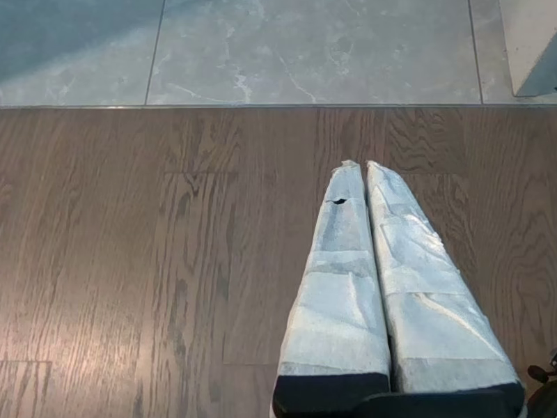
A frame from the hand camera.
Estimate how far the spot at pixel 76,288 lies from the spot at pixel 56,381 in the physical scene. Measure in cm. around 13.5 cm
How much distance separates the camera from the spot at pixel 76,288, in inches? around 29.0 in
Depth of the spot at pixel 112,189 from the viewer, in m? around 0.787 m
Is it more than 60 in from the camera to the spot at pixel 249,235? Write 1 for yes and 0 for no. 0
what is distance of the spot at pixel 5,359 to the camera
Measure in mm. around 712 mm
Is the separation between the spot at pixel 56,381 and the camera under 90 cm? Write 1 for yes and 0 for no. 1
